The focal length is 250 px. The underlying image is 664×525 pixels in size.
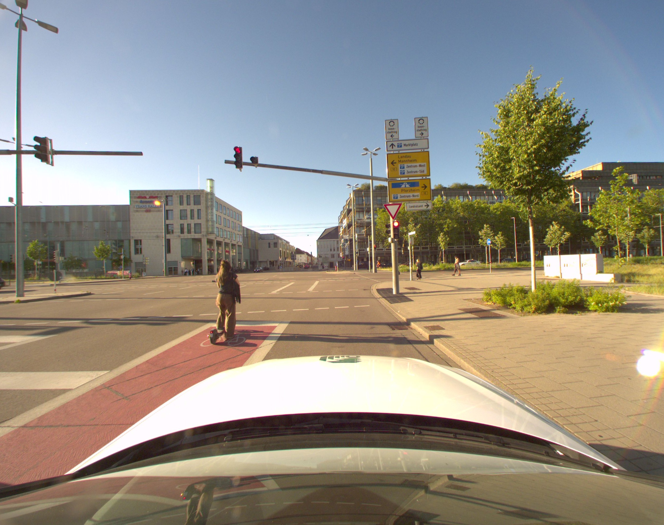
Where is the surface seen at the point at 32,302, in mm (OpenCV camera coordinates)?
(-13260, 1770, 10835)

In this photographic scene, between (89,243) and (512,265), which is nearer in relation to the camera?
(512,265)

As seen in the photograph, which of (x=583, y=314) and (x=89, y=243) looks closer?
(x=583, y=314)

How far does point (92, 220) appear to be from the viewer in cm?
5975

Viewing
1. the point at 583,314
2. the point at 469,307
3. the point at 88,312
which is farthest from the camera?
the point at 88,312

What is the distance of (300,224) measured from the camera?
34101 millimetres

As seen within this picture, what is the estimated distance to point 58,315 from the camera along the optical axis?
7.70 meters

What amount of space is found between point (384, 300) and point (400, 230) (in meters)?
56.1

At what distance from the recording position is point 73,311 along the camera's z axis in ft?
27.3

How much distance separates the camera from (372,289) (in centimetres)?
1351

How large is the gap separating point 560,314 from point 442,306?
2.72 metres

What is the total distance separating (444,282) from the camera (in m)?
15.4

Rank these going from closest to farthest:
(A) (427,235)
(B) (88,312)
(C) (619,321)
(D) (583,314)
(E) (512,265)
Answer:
(C) (619,321) < (D) (583,314) < (B) (88,312) < (E) (512,265) < (A) (427,235)

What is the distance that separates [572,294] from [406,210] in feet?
20.9

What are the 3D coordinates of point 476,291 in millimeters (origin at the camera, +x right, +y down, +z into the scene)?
(5963, 1266, 10605)

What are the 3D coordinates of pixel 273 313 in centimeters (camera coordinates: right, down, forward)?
(-191, 156, 748)

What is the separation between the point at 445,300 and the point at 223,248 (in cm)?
7356

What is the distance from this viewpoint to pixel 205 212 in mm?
62750

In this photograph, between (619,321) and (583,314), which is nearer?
(619,321)

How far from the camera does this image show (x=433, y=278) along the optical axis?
20269 millimetres

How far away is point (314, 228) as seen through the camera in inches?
1467

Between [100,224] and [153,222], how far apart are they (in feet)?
39.5

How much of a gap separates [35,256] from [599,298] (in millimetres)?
63527
